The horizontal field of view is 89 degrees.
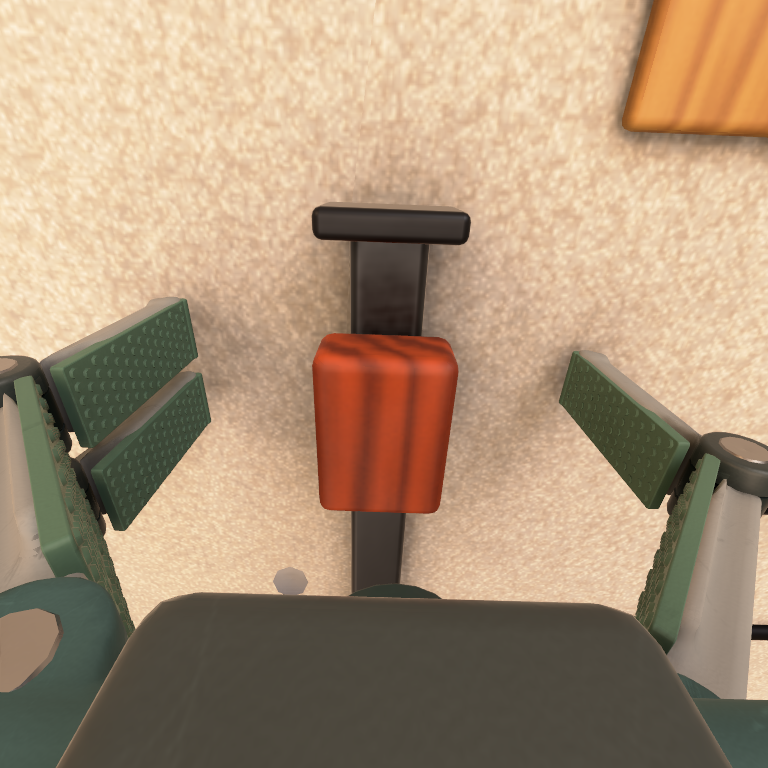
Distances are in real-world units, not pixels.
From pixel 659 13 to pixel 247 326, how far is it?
0.18 m

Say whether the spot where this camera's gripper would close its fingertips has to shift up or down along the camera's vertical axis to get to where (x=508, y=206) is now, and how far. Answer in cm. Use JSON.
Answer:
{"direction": "up", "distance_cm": 6.4}

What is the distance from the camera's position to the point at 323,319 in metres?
0.18

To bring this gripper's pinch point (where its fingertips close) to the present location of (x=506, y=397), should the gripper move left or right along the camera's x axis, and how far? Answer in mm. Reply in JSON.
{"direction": "right", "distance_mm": 61}

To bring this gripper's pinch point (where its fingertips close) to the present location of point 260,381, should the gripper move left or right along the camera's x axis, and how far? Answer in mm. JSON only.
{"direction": "left", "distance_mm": 62}

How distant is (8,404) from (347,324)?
0.397ft

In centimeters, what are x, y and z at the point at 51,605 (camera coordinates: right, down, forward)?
(-3.9, 2.6, 4.6)

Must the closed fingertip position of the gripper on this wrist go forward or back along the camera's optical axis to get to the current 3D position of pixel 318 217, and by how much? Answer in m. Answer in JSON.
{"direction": "back", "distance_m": 0.056}

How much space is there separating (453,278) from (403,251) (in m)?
0.03

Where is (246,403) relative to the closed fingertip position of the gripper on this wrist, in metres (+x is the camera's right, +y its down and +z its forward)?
(-0.071, 0.016, 0.027)

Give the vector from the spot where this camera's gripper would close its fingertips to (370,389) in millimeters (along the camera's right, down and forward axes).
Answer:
(-4, 8, -45)

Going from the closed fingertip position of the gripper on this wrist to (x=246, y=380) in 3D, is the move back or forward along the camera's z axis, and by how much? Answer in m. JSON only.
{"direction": "forward", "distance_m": 0.021}

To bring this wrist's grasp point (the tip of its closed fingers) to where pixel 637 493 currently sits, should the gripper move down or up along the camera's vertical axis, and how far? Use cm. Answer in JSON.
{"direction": "down", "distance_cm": 4.2}

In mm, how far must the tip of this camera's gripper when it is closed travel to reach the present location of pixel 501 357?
57

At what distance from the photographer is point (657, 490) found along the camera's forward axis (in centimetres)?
11.9

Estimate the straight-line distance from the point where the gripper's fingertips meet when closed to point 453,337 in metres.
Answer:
0.04

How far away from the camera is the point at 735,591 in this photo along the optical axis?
7.7 cm

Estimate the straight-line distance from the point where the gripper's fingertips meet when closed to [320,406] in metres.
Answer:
0.05

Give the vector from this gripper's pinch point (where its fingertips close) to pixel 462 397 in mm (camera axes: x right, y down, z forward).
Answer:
(39, 13, 19)

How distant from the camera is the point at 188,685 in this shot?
1.9 centimetres
